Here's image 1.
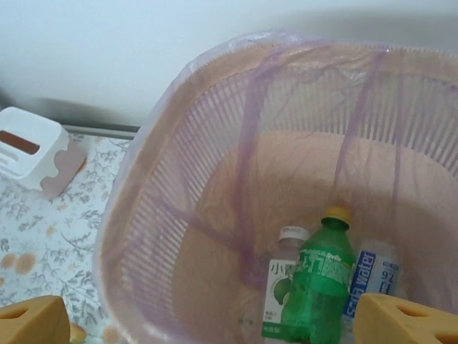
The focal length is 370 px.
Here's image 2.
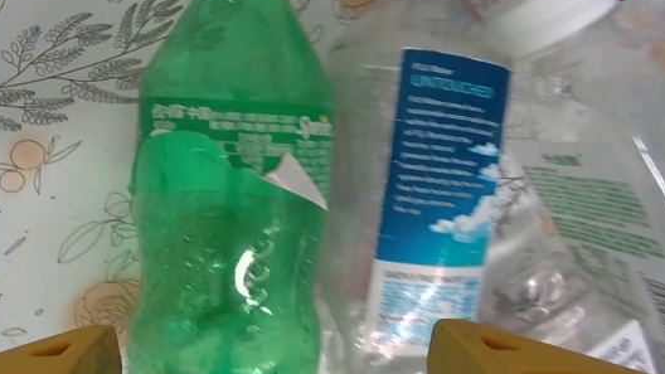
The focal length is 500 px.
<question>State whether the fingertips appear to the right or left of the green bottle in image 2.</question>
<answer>right</answer>
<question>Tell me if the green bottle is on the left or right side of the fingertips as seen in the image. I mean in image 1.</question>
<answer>right</answer>
